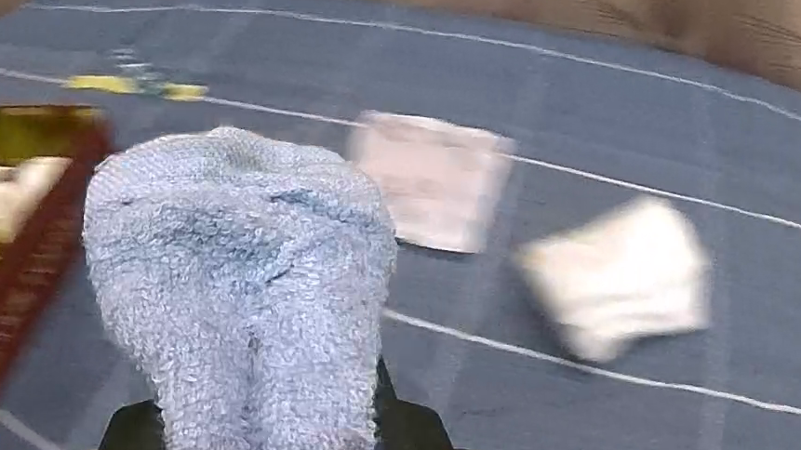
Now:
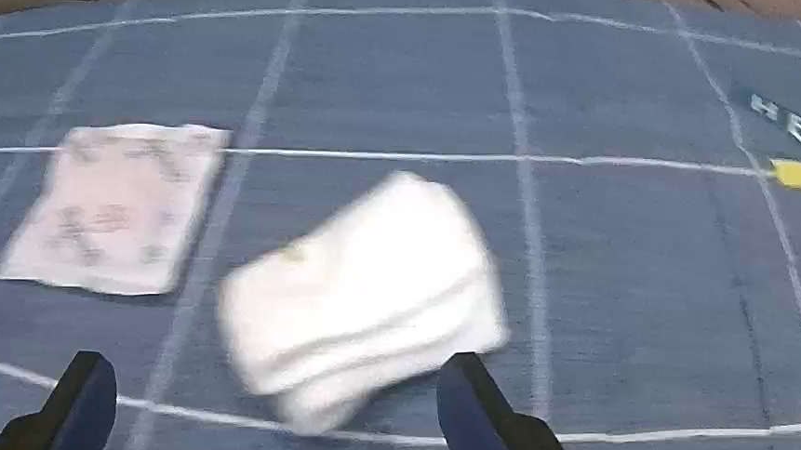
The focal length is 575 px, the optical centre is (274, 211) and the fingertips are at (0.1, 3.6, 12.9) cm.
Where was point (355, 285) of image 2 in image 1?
[624, 265]
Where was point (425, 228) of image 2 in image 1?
[666, 237]
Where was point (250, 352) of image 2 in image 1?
[560, 295]
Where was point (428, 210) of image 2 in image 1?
[669, 225]
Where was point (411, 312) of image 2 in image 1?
[655, 291]
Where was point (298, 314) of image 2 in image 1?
[589, 276]
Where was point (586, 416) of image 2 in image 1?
[746, 386]
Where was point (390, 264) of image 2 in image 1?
[646, 255]
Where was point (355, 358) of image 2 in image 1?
[626, 312]
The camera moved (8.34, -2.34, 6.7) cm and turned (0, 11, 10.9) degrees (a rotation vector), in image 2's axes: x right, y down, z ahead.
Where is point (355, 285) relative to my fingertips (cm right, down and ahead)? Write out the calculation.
In image 1: (624, 265)
Lens distortion: too large to triangulate
Depth by eye ~ 16.5 cm
Right of the camera = (x - centre x) * depth / focal length = (355 - 274) * 16.5 / 575 = 2.3 cm
Down from the camera = (y - centre y) * depth / focal length = (285 - 211) * 16.5 / 575 = 2.1 cm
Offset = (right, down, depth) - fingertips = (2.3, 2.1, 16.5) - (0.1, 3.6, 12.9) = (2.2, -1.5, 3.6) cm
Between the fingers? no
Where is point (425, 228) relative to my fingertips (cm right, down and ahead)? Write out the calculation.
In image 1: (666, 237)
Lens distortion: too large to triangulate
Depth by eye ~ 16.7 cm
Right of the camera = (x - centre x) * depth / focal length = (425 - 274) * 16.7 / 575 = 4.4 cm
Down from the camera = (y - centre y) * depth / focal length = (228 - 211) * 16.7 / 575 = 0.5 cm
Offset = (right, down, depth) - fingertips = (4.4, 0.5, 16.7) - (0.1, 3.6, 12.9) = (4.3, -3.1, 3.8) cm
Between the fingers? no
